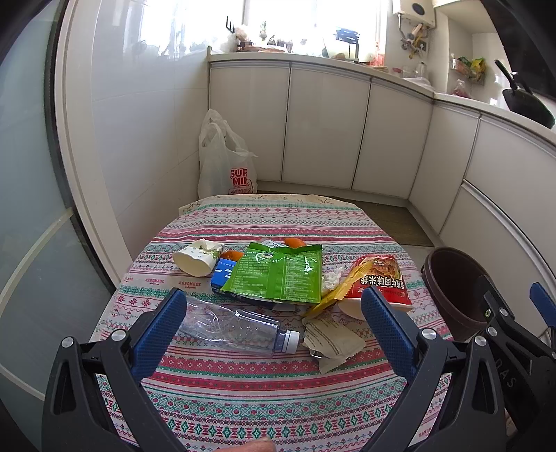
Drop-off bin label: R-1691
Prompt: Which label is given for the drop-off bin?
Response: R-1691

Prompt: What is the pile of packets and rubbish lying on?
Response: a striped, patterned cloth

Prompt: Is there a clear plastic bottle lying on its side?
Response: Yes, a clear plastic bottle is lying on its side on the patterned cloth.

Prompt: Need to know the nearer one: the beige sachet at (x=334, y=342) or the yellow wrapper at (x=342, y=296).
Response: The yellow wrapper

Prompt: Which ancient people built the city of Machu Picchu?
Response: The Inca built Machu Picchu in the fifteenth century.

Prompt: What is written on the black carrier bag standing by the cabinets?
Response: The carrier bag by the cabinets is white rather than black, and its red lettering seems to include "CUMIF".

